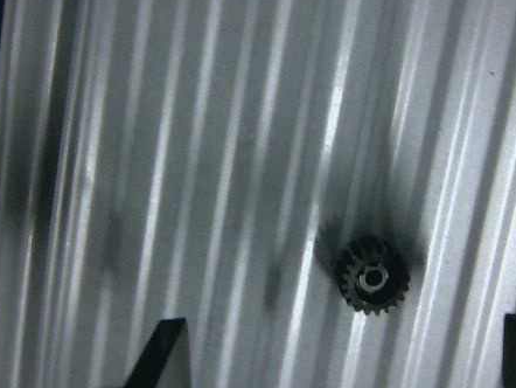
How far off is the small black bearing gear from whoever took this picture, in metres? Roughly is fine. Reply in plain English.

It's 0.17 metres away.

Quick one: lateral offset from the jaws to the small black bearing gear, in metres? Roughly is fine. Reply in plain English.

Roughly 0.01 metres to the right.

According to the camera on the gripper, do we move up or down to point at the small black bearing gear? Reply in plain English.

The answer is up.

